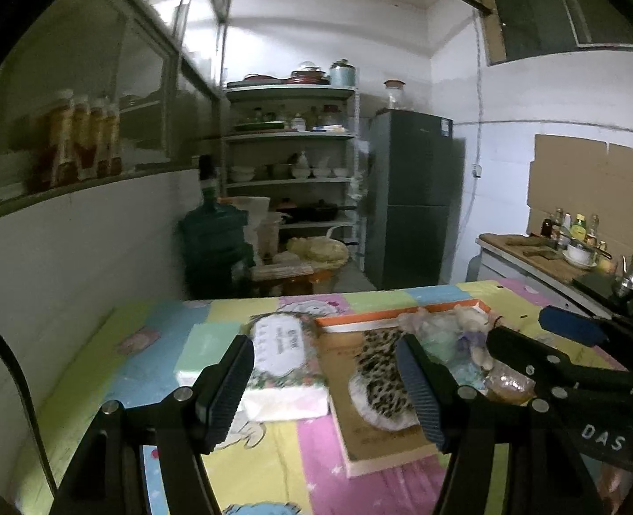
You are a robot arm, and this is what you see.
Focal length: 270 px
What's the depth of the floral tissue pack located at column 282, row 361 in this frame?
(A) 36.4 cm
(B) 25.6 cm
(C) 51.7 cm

B

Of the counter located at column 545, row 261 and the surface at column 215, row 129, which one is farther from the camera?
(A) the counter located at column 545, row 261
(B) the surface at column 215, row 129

B

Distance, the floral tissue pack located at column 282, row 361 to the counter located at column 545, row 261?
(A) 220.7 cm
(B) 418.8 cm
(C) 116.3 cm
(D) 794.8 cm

C

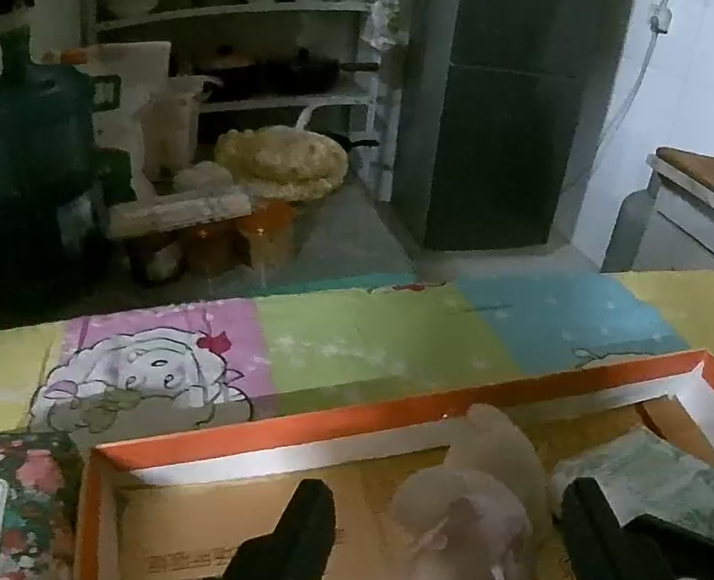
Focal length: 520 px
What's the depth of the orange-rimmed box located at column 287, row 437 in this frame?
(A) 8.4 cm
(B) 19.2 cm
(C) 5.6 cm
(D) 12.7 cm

B

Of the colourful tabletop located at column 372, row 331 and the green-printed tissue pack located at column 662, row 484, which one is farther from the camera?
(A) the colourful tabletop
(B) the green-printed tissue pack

A

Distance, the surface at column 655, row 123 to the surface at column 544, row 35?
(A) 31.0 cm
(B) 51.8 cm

B

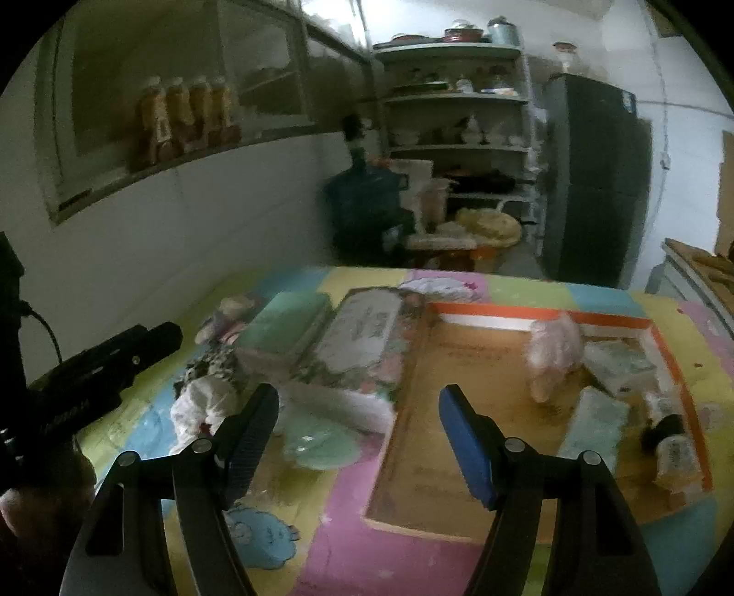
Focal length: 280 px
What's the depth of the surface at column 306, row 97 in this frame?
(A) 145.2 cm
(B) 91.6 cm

B

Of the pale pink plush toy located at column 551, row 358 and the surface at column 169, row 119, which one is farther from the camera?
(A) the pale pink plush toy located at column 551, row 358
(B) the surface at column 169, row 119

B

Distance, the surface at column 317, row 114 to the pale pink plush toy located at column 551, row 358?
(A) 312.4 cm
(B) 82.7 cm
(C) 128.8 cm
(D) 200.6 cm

C

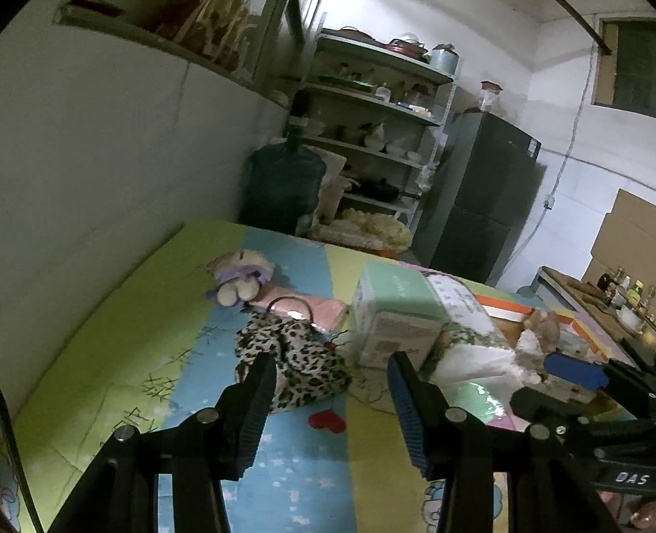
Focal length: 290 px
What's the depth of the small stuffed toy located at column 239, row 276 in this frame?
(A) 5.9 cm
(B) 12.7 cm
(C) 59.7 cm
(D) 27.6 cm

D

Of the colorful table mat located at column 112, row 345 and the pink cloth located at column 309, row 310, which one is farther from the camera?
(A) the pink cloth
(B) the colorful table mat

A

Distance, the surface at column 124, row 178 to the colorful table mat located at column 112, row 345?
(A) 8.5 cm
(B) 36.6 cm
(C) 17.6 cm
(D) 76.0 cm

C

